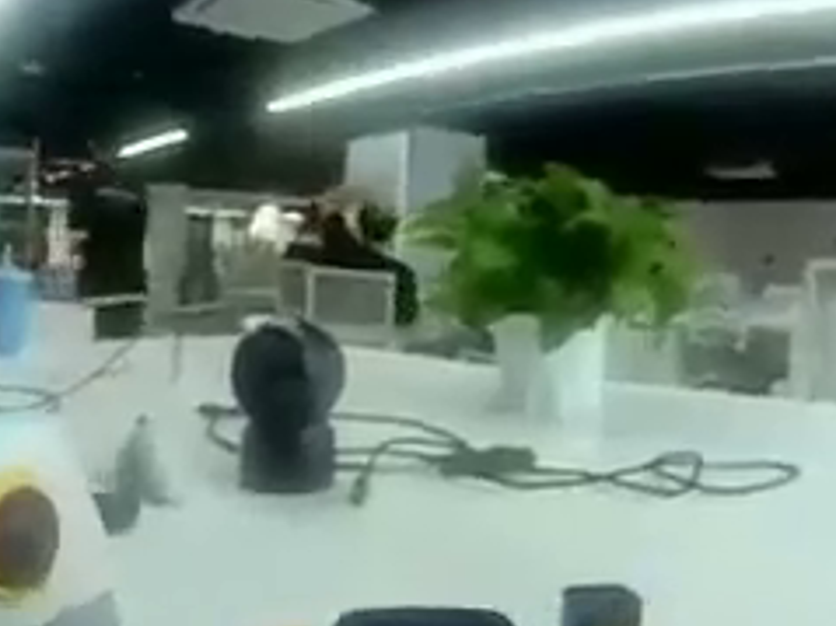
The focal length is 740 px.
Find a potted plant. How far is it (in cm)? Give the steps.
Position in the image: (557, 260)
Endpoints: (484, 330), (668, 208)
Apparent size = sqrt((668 - 484)**2 + (330 - 208)**2) = 221 px
Real size ~ 27.6 cm
Depth = focal length * real size / apparent size = 740 * 27.6 / 221 = 92.4 cm
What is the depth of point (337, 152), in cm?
502.5
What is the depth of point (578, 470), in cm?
66.2
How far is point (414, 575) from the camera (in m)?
0.424
